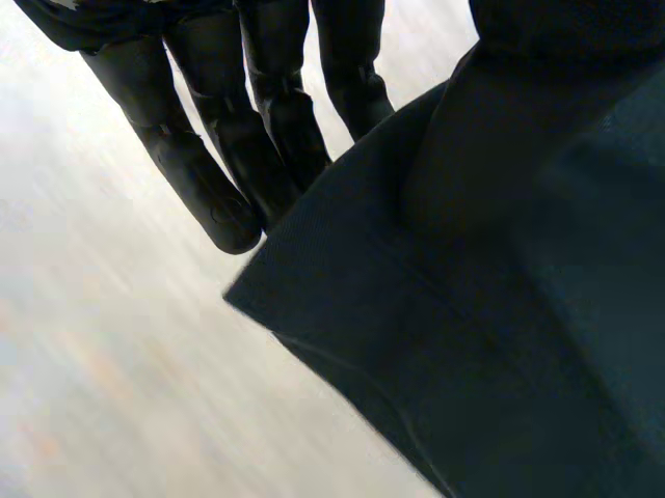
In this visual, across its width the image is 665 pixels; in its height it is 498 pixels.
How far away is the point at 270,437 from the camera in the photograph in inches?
20.06

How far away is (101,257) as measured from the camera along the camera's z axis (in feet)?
1.705

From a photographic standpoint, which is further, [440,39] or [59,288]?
[440,39]

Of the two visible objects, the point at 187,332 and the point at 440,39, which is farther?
the point at 440,39

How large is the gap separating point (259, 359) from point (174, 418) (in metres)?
0.121

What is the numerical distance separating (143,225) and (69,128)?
0.164 m

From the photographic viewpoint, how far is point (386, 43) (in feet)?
2.197

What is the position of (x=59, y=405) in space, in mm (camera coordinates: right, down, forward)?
(-323, 180, 476)

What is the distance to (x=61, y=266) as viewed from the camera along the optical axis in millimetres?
512

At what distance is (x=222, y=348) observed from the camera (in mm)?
515

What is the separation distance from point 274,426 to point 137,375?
0.592ft

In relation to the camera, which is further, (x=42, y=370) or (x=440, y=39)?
(x=440, y=39)

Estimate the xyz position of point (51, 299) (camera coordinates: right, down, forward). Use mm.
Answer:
(-350, 58, 502)

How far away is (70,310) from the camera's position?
0.502 m

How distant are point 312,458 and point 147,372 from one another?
0.232m

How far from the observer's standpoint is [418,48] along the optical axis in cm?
67.7

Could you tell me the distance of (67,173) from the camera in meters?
0.527

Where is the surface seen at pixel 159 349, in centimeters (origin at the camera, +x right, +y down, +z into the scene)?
(-21.6, 12.0, 50.4)

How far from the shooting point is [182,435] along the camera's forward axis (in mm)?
489

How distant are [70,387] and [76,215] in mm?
214

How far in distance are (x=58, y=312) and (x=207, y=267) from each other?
0.613 feet
